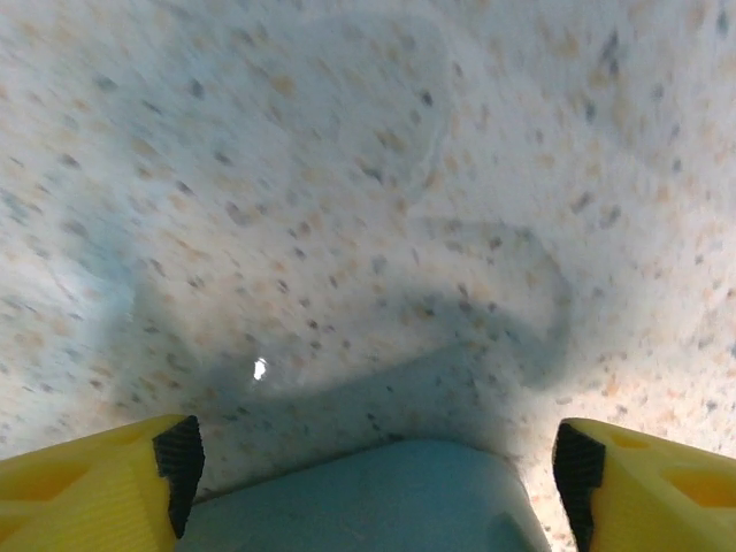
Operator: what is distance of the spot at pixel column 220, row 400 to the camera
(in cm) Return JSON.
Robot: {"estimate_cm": 9.6}
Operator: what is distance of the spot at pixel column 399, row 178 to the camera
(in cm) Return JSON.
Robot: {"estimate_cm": 8.0}
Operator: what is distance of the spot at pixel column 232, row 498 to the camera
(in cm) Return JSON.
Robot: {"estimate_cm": 10.4}
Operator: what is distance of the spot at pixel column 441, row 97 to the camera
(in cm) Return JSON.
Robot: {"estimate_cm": 7.6}
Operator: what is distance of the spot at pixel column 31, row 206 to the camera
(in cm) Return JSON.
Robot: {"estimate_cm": 8.0}
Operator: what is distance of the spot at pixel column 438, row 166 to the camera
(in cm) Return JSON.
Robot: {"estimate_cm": 8.0}
